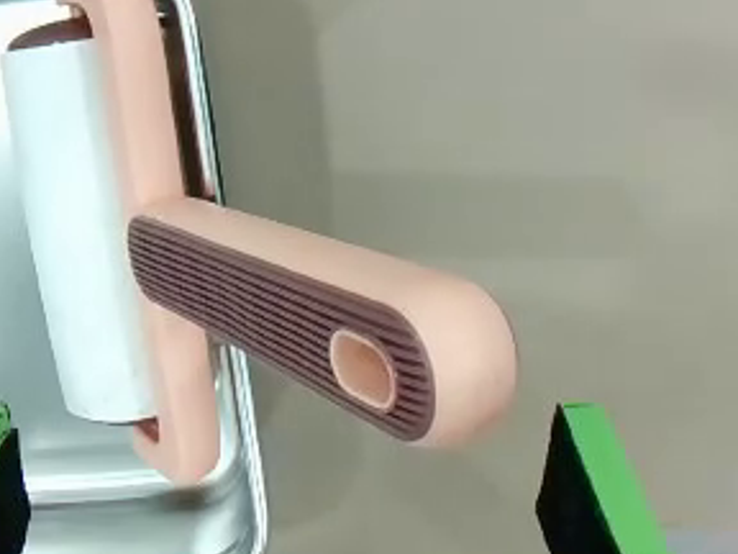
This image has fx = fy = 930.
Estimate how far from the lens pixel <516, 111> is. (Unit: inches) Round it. Pixel <516, 111> sits about 10 in away.
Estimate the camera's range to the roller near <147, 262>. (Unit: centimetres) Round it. Around 20 cm.
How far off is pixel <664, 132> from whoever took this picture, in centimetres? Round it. The depth is 27 cm.
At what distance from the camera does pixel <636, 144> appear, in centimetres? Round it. Roughly 27 cm from the viewpoint.
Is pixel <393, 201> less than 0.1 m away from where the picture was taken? no
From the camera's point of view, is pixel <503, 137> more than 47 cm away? no
